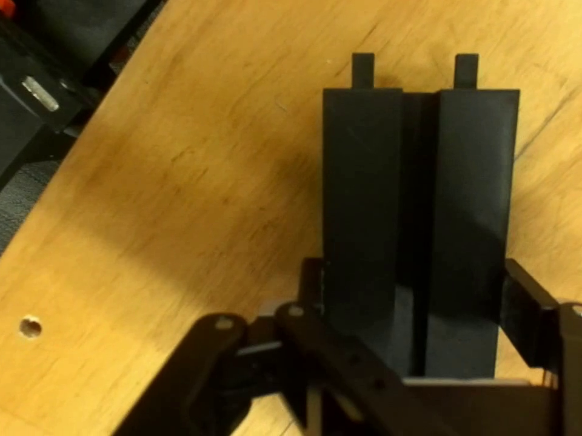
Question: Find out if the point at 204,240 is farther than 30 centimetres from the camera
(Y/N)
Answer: N.

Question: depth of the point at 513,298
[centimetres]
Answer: 13.9 centimetres.

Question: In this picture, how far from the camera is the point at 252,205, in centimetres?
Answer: It's about 18.5 centimetres away.

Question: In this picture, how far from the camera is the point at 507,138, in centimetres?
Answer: Close to 13.9 centimetres.

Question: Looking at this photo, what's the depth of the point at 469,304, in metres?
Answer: About 0.153 metres.

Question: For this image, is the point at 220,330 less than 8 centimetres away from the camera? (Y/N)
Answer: N.

